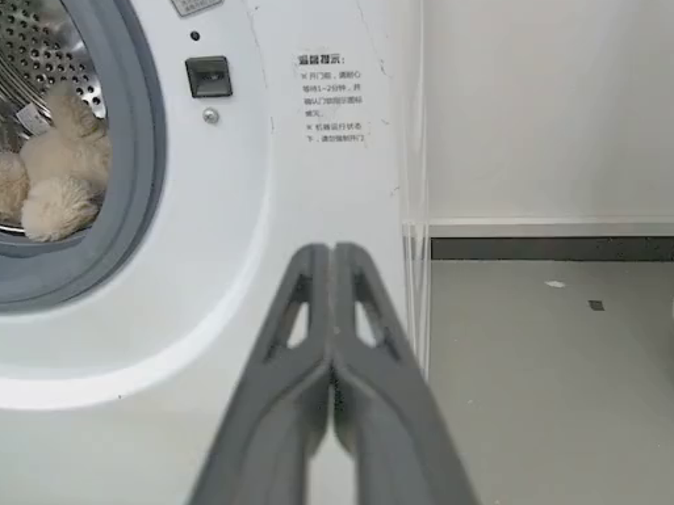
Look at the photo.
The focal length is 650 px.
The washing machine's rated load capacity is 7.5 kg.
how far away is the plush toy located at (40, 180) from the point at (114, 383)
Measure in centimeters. 20.6 cm
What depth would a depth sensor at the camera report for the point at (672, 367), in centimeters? 77.4 cm
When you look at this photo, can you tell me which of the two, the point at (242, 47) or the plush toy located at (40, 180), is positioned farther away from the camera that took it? The plush toy located at (40, 180)
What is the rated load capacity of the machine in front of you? 7.5 kg
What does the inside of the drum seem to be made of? It seems to be made of perforated metal.
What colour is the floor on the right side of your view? The floor is grey.
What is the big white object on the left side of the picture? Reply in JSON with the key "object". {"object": "front-loading washing machine"}
